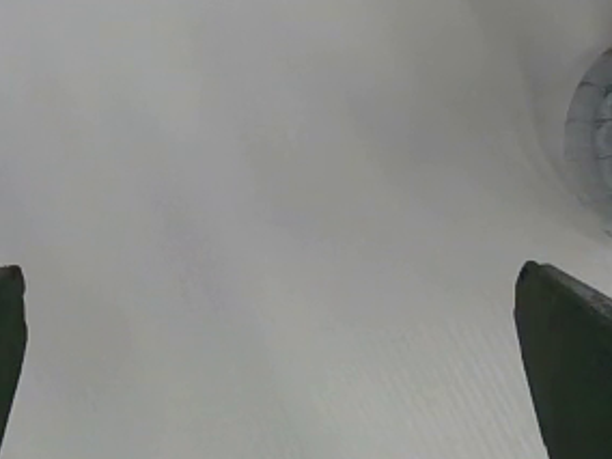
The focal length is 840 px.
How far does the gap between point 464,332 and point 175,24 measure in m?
0.20

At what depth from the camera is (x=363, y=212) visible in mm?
396

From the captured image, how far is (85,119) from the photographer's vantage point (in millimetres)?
400

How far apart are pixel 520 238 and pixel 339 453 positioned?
0.428 ft

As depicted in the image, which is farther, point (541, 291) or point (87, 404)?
point (87, 404)

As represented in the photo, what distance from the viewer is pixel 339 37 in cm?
39.7

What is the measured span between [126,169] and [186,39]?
6.8 centimetres

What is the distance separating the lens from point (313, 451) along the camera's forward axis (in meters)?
0.40

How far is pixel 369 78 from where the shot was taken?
396mm

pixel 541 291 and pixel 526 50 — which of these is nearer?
pixel 541 291

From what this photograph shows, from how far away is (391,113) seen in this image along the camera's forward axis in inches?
15.60

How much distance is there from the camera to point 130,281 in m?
0.40

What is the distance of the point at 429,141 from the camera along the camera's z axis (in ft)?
1.30

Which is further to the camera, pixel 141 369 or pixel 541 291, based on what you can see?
pixel 141 369

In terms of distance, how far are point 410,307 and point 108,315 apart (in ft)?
0.47

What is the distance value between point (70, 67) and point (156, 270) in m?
0.11

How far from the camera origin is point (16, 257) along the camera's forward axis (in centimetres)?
40.1

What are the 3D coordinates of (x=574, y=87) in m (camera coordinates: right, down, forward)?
(0.125, -0.067, 0.394)

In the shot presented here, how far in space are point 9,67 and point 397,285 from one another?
0.702 ft

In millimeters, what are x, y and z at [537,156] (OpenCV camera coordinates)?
(108, -35, 394)

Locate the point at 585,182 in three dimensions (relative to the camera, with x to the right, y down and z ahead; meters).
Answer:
(0.127, -0.022, 0.386)
